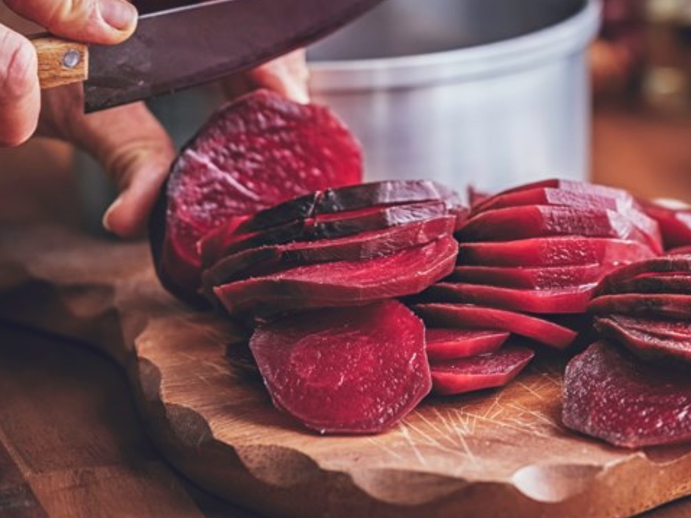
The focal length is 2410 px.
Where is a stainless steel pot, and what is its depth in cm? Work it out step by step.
Pixel: (440, 71)
Opposite edges: (84, 162), (583, 54)
Size in the image = √((583 − 84)² + (162 − 54)²) = 511 px
Actual size ≈ 23.2 cm
Distance from the camera = focal length × actual size ÷ size in the image = 2410 × 23.2 ÷ 511 = 109.4 cm
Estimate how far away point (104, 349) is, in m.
1.030
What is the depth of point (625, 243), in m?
0.938
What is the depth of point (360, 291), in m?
0.887
